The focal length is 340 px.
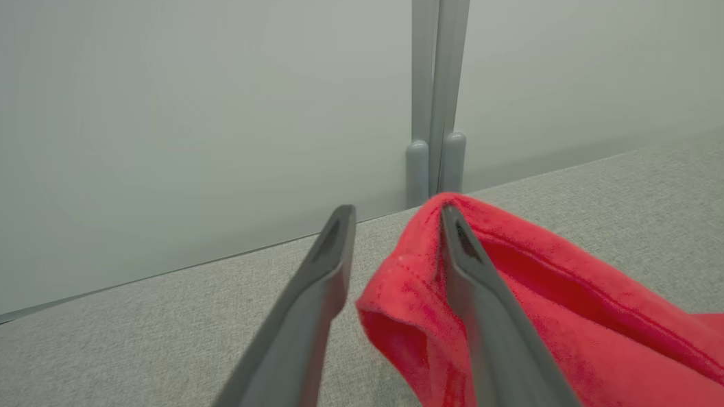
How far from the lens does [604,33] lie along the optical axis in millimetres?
467

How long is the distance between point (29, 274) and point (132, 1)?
471mm

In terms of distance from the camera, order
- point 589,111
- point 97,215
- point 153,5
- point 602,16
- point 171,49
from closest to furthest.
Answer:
point 153,5 → point 171,49 → point 602,16 → point 97,215 → point 589,111

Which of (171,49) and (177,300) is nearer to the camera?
(177,300)

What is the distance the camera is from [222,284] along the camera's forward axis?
241 millimetres

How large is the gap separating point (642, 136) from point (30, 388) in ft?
3.010

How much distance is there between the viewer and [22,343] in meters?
0.220

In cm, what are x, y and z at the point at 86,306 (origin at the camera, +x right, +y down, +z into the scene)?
(-19.4, 7.3, 24.2)

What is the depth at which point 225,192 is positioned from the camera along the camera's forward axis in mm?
525

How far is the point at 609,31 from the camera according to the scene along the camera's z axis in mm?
466

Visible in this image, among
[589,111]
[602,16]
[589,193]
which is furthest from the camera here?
[589,111]

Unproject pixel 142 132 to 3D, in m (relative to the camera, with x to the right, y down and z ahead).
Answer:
(-0.281, -0.091, 0.440)

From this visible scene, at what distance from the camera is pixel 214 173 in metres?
0.499

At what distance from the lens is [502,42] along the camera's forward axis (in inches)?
17.74

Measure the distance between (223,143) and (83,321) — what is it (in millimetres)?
291

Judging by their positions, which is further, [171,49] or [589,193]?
[171,49]

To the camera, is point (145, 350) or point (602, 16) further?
point (602, 16)

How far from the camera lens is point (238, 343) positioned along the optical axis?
0.200 metres

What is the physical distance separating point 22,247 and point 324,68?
53.4 cm

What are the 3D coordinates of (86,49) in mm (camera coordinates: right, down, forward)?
(-299, -167, 367)

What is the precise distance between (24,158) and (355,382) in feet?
1.704

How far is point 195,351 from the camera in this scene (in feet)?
0.655

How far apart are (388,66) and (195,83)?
242 millimetres
